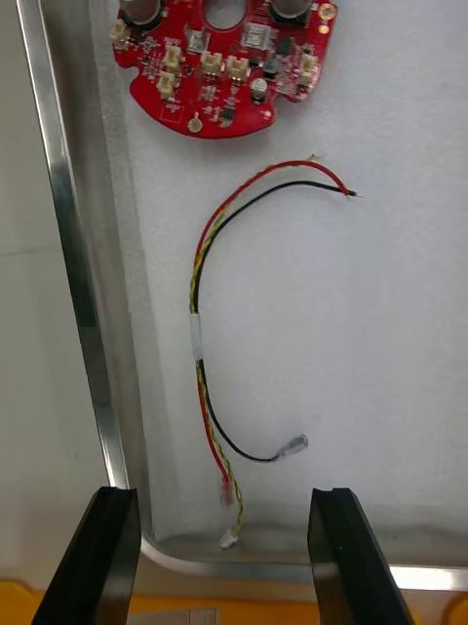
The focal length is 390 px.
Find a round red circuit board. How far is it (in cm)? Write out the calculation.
Location: (220, 69)
Edges: (136, 69), (321, 69)
Span in pixels = 321 − 136 = 185 px
True span ≈ 7.8 cm
Distance from the camera = focal length × true span / span in pixels = 390 × 7.8 / 185 = 16.4 cm
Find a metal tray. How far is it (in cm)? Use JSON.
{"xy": [77, 293], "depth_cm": 17.8}
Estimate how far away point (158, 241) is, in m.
0.193
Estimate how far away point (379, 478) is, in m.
0.197
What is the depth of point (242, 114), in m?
0.161
